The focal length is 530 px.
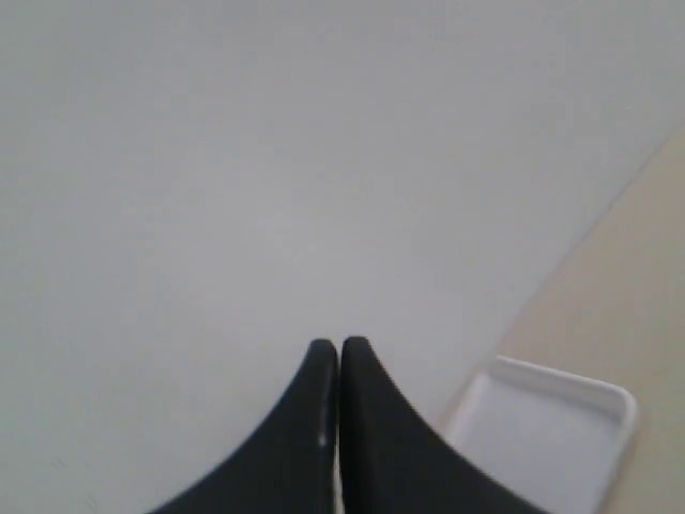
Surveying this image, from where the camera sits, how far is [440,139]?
63.1 cm

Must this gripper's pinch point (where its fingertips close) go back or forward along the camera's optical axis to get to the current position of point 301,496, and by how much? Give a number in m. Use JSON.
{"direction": "back", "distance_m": 0.058}

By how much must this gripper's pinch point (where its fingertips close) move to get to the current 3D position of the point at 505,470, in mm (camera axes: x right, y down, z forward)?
(163, 198, 400)

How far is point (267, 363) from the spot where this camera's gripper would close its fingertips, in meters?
0.568

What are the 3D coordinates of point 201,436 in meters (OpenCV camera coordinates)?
(-0.166, 0.241, 0.638)

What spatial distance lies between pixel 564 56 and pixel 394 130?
0.701 feet

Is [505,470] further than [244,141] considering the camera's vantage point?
No

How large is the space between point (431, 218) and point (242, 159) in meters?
0.239

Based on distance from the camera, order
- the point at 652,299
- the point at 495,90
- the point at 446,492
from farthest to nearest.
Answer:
the point at 495,90
the point at 652,299
the point at 446,492

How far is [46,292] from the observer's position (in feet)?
1.944

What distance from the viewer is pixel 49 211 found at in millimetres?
581

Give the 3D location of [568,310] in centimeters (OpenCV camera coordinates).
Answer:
(26.0, 8.5, 60.3)

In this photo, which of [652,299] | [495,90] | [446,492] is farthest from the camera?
[495,90]

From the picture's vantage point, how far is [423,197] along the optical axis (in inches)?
25.28

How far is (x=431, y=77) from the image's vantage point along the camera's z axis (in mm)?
618

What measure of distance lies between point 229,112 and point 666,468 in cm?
51.9

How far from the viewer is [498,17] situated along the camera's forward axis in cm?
61.0

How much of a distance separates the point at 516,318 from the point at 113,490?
1.745 feet

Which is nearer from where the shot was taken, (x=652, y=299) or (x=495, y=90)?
(x=652, y=299)

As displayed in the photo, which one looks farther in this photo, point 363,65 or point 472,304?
point 472,304

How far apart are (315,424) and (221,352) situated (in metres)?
0.590

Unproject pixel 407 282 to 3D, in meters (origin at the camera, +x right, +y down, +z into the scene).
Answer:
(0.085, 0.059, 0.663)

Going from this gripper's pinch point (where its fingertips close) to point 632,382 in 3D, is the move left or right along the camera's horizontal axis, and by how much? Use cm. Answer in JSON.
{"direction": "right", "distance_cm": 24.5}

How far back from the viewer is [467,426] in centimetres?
63.4

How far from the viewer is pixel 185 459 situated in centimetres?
63.9

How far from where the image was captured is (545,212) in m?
0.652

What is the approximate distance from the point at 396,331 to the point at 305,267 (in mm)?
144
